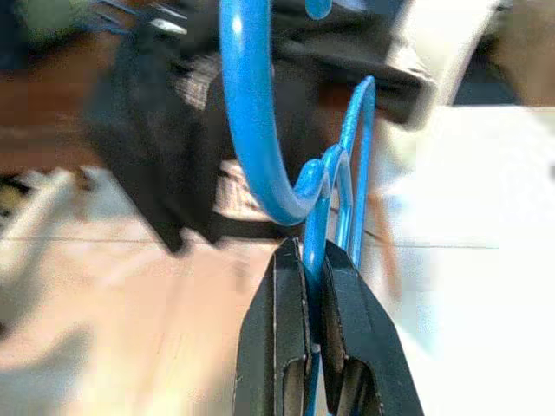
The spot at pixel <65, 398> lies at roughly 86.7 cm from the camera.
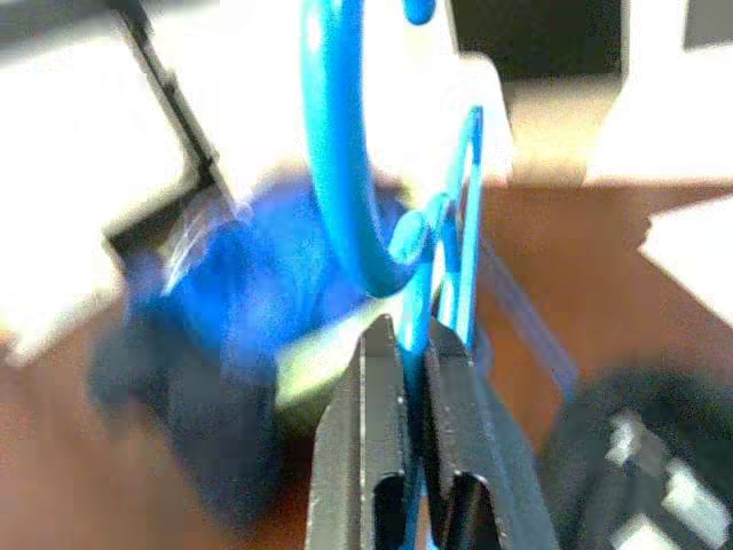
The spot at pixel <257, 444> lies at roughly 32.0 cm from the camera.
